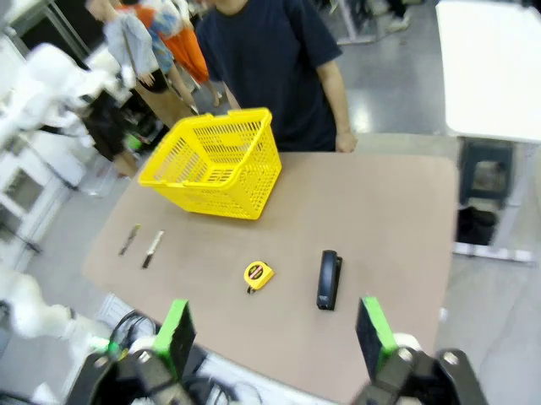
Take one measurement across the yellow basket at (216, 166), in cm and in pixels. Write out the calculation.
Real span ≈ 27.9 cm
Edges: (205, 212), (217, 116)
Span in the image = √((217 - 205)² + (212 - 116)²) = 97 px
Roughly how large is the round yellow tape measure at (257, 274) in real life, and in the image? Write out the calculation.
Real span ≈ 6.1 cm
Edges: (248, 284), (267, 265)
Span in the image = √((267 - 248)² + (284 - 265)²) = 27 px
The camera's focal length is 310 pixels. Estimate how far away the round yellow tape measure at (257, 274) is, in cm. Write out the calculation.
Depth = focal length · real span / span in the image = 310 · 6.1 / 27 = 70.0 cm
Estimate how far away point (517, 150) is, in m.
1.369
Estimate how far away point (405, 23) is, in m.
2.831
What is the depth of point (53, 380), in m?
1.874
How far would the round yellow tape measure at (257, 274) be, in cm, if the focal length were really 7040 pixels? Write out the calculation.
Depth = focal length · real span / span in the image = 7040 · 6.1 / 27 = 1590.5 cm
